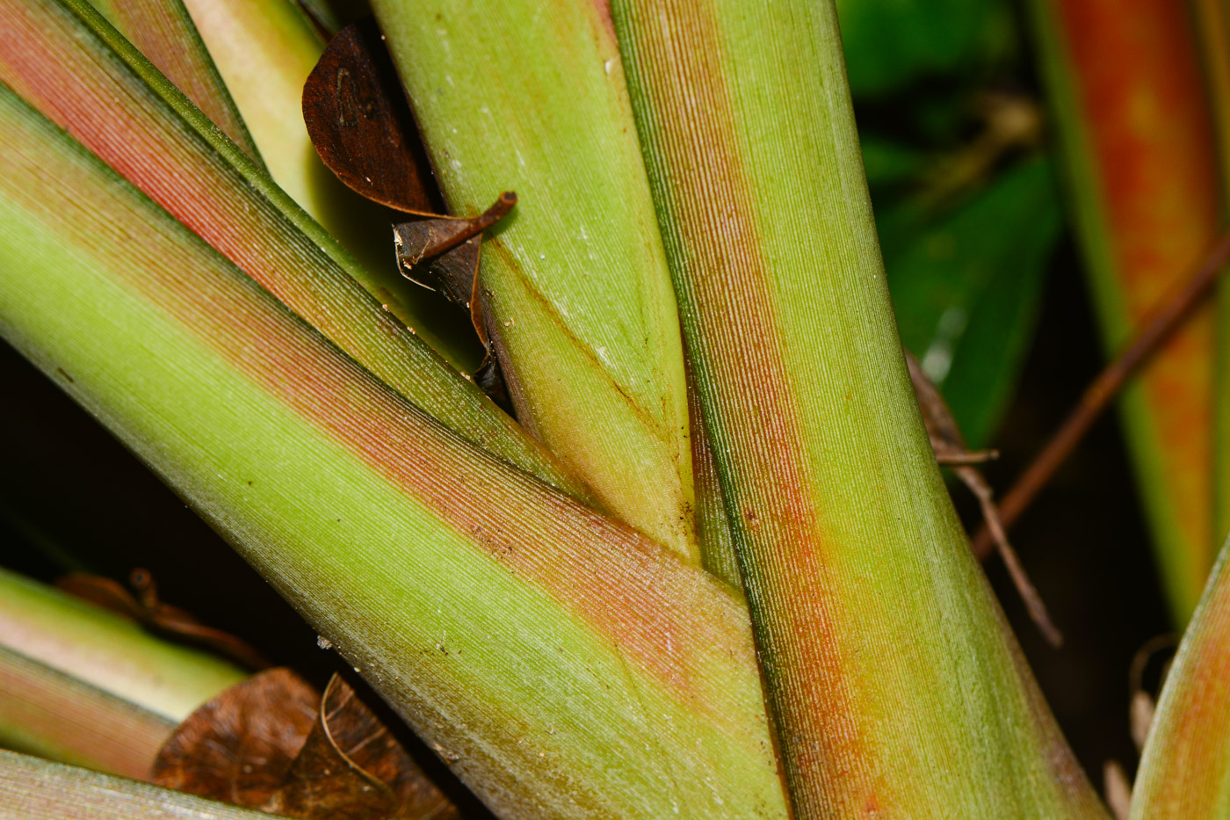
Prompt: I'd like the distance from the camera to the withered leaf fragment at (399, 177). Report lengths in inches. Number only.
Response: 7.6

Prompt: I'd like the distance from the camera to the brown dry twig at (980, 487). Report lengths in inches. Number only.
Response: 9.9

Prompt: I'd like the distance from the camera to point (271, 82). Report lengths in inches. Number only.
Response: 8.3

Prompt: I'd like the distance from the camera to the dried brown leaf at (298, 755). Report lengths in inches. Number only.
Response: 8.4

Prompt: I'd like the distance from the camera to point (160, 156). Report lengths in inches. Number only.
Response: 7.0

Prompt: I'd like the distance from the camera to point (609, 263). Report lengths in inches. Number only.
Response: 7.3

